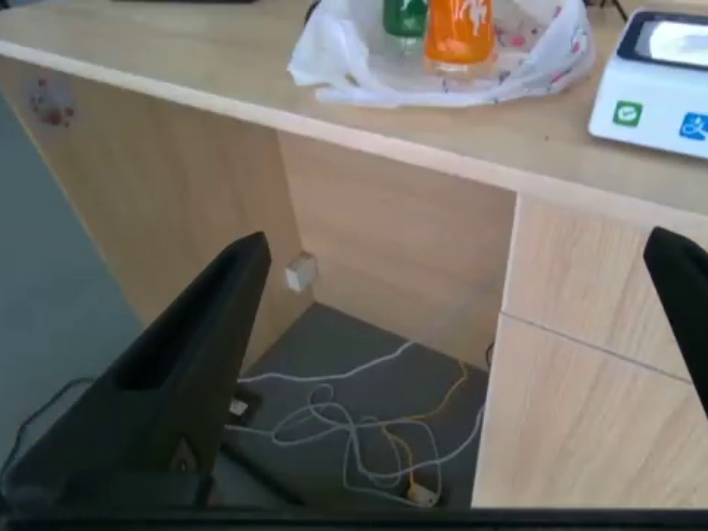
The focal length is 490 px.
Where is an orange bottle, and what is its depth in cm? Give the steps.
Pixel: (459, 39)
Endpoints: (427, 36), (493, 36)
Apparent size = 493 - 427 = 66 px
Real size ≈ 5.9 cm
Distance = focal length · real size / apparent size = 490 · 5.9 / 66 = 43.8 cm
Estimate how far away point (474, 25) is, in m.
0.415
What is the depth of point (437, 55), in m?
0.432
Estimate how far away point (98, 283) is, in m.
1.550
